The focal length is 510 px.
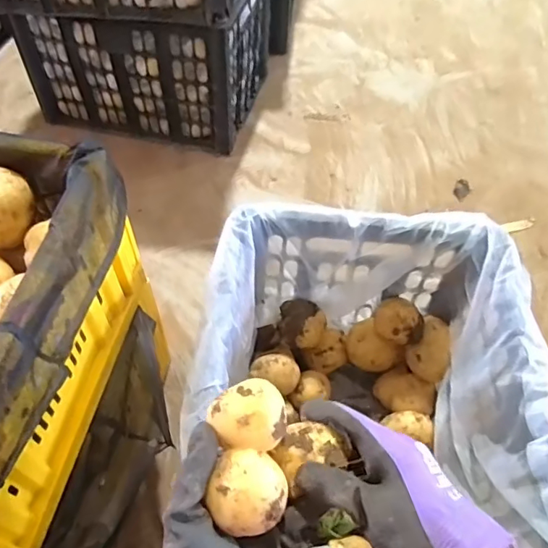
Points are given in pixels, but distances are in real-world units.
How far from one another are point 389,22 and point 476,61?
0.246 m

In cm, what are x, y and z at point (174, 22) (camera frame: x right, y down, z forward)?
(-18.2, -44.8, 94.0)

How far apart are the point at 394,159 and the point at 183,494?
0.961m

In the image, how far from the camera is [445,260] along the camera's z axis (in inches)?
27.56

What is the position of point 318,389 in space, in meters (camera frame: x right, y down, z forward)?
(0.066, 0.174, 0.759)

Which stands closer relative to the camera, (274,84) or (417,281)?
(417,281)

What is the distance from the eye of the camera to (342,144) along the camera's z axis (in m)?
1.176

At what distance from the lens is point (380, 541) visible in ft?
1.044

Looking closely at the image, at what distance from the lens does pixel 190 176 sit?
42.79 inches

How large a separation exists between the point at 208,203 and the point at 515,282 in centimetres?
63.3

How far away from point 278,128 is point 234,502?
3.291ft

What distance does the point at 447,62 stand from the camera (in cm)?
130.9

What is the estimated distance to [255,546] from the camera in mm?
329

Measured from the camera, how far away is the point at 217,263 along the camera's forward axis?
2.012 feet

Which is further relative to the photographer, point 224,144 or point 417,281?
point 224,144

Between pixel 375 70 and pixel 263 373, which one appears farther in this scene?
pixel 375 70

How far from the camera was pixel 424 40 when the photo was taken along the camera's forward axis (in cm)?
141.2

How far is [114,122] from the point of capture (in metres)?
1.146

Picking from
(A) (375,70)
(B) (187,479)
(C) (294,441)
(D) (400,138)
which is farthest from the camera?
(A) (375,70)

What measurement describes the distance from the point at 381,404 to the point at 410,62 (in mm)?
904

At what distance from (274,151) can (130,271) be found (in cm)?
61.2

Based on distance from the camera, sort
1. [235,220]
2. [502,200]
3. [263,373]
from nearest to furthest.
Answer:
[235,220], [263,373], [502,200]

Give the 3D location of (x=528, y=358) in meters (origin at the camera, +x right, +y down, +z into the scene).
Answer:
(0.266, 0.091, 0.556)
